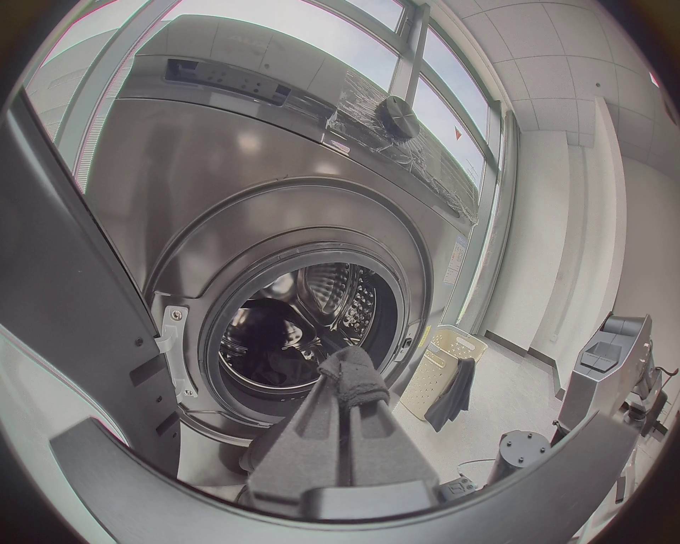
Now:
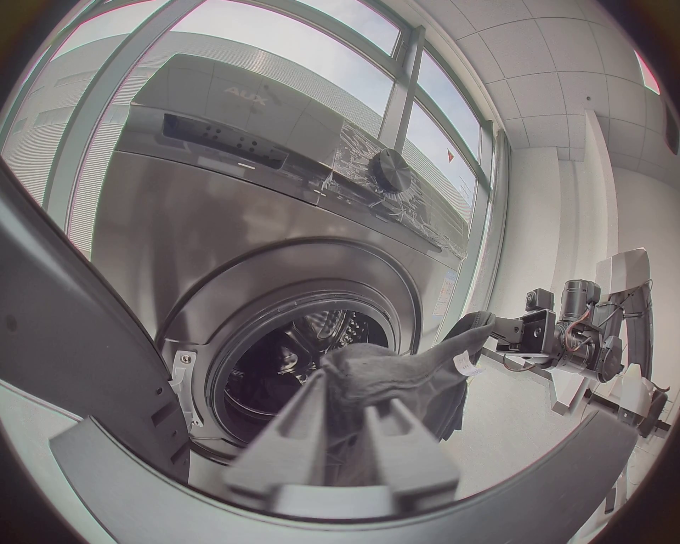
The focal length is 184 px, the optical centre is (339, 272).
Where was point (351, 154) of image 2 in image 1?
[356, 98]
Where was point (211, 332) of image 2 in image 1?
[205, 282]
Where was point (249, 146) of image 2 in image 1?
[253, 87]
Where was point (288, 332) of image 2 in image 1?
[292, 304]
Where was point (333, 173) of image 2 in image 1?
[338, 112]
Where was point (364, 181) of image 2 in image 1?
[371, 123]
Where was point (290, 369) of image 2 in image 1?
[294, 344]
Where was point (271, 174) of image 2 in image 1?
[273, 109]
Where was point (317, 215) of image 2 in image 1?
[321, 153]
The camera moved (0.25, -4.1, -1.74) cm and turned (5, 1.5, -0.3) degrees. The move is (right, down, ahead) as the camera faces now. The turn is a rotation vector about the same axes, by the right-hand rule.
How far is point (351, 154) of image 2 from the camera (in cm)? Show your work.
In image 1: (356, 98)
Lens distortion: too large to triangulate
Depth: about 18.5 cm
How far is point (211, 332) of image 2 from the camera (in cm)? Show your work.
In image 1: (205, 282)
Lens distortion: too large to triangulate
Depth: about 16.4 cm
